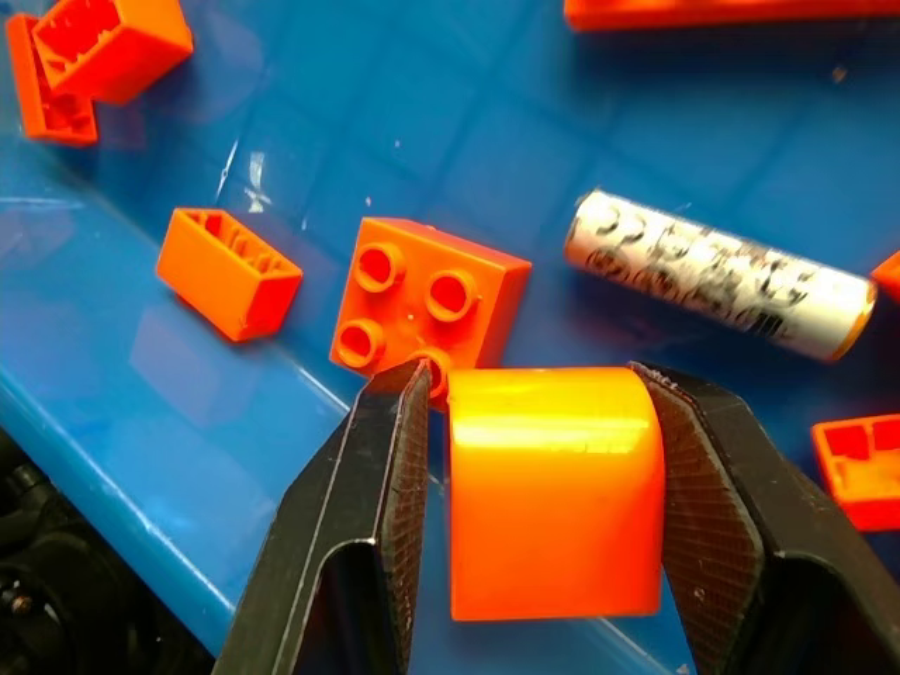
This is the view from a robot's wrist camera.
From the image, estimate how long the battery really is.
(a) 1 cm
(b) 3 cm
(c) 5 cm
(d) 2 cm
c
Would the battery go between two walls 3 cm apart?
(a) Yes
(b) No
a
